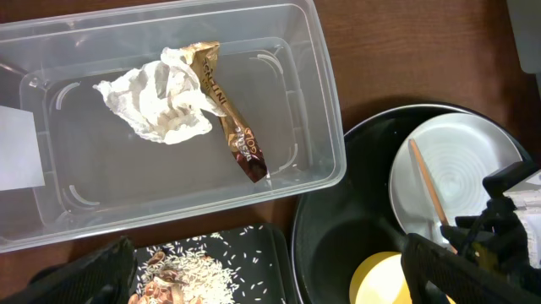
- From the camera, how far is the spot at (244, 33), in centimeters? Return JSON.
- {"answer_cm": 31.7}
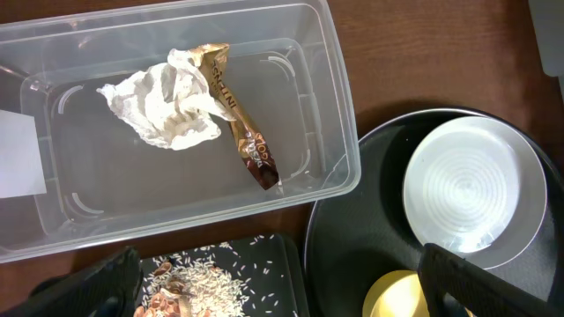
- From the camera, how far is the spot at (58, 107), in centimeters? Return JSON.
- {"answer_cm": 32.4}
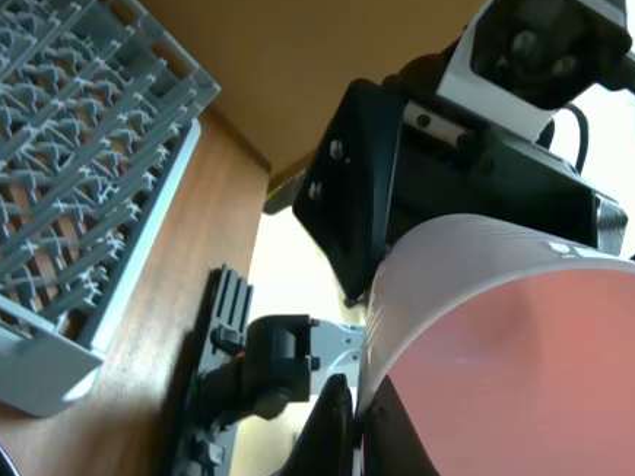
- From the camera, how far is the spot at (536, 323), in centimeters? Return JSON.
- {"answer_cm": 13.1}
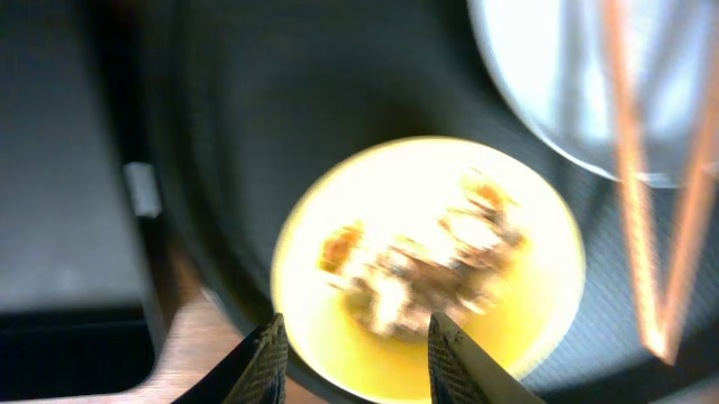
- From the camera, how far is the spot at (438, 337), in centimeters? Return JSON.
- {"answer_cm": 8.3}
